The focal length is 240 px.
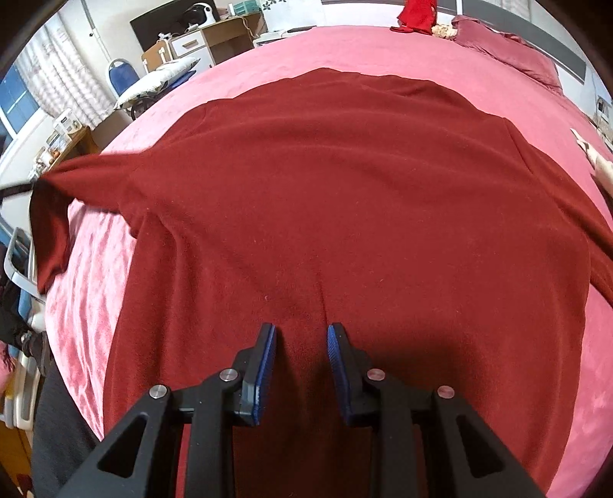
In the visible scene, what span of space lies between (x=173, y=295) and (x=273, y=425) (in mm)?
106

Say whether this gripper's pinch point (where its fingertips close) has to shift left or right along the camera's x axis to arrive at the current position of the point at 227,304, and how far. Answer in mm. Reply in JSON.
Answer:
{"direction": "left", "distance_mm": 47}

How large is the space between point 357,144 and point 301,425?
200mm

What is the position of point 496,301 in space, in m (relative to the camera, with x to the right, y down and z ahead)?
(0.118, 0.020, 0.106)

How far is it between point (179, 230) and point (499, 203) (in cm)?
24.9

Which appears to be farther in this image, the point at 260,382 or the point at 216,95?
the point at 216,95

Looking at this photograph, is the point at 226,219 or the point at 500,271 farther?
the point at 226,219

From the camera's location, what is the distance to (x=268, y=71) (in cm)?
36.3

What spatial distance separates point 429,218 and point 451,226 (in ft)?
0.053

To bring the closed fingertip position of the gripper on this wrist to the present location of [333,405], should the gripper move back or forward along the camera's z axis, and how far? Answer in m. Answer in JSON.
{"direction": "back", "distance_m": 0.022}

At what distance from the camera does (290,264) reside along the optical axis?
13.9 centimetres

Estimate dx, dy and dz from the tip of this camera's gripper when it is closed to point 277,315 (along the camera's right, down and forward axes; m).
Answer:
(-0.015, -0.010, 0.001)

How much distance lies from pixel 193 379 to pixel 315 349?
7.7cm

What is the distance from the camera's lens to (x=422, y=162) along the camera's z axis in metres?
0.150

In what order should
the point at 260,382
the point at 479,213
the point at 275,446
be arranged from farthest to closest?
the point at 479,213 → the point at 275,446 → the point at 260,382

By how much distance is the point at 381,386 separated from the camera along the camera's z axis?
72 mm

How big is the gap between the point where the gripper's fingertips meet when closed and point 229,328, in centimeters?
4.4

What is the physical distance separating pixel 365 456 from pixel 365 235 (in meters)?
0.127

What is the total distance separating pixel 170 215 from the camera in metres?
0.173

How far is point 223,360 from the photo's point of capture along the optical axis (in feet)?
0.409

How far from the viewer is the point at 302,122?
18.4cm

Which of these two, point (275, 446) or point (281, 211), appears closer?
point (275, 446)

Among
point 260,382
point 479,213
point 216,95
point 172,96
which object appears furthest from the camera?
point 172,96

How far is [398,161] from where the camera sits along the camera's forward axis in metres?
0.153

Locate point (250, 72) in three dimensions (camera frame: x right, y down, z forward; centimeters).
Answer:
(-11.8, -44.5, 39.0)

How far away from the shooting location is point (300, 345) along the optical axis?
120mm

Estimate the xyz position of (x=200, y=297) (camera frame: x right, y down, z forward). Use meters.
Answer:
(-0.066, 0.019, 0.143)
